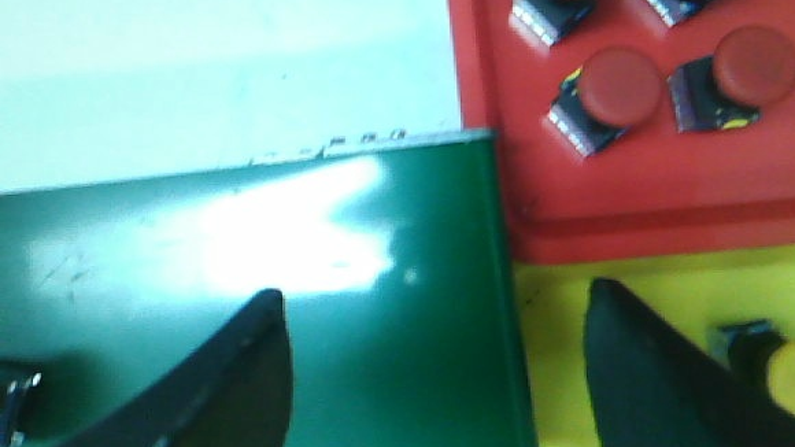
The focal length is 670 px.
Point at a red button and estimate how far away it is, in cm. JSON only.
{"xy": [620, 81], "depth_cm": 29.8}
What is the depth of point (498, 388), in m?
0.288
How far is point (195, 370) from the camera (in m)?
0.086
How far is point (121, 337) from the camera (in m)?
0.288
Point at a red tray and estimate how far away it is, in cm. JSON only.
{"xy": [792, 177], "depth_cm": 36.7}
